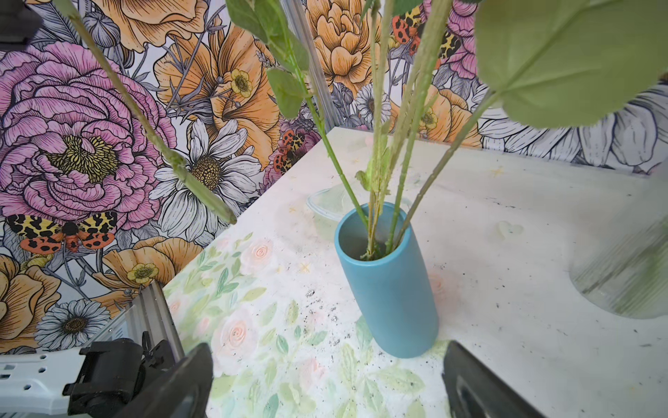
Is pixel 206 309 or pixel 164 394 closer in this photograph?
pixel 164 394

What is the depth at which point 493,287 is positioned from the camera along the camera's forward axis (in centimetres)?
34.6

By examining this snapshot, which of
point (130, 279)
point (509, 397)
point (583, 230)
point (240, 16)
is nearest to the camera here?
point (509, 397)

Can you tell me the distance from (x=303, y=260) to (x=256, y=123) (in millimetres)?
426

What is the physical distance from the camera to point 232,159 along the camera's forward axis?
0.679 metres

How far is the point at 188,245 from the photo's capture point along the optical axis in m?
0.678

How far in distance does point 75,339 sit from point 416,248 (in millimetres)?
830

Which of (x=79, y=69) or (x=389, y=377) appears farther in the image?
(x=79, y=69)

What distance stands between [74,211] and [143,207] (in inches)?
4.55

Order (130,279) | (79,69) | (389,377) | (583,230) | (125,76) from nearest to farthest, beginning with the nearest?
(389,377)
(583,230)
(79,69)
(125,76)
(130,279)

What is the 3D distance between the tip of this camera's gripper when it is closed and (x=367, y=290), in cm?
13.1

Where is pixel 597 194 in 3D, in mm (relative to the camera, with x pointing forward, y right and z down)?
(376, 435, -41)

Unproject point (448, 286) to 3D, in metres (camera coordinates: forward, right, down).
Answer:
(0.370, 0.193, 0.096)

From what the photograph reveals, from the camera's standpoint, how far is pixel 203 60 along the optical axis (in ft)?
1.819

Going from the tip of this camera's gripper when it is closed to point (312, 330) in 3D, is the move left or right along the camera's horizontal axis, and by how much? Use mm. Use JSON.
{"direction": "left", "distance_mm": 25}

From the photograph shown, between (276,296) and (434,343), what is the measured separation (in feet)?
0.959

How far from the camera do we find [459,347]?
8.5cm

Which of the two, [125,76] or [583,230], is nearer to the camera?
[583,230]

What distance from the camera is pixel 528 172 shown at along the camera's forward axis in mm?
444

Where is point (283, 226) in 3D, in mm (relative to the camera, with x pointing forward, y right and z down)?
(595, -113, 13)

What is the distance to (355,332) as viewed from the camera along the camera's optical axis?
0.377m

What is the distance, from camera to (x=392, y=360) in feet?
1.102

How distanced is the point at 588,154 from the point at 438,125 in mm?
277

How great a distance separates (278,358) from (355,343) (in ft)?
0.437

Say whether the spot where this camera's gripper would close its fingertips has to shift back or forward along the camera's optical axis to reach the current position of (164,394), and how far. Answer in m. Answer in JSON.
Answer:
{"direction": "back", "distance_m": 0.027}

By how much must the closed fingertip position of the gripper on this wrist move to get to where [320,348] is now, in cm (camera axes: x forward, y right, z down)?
(28.6, -1.0, 14.3)

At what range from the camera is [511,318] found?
316mm
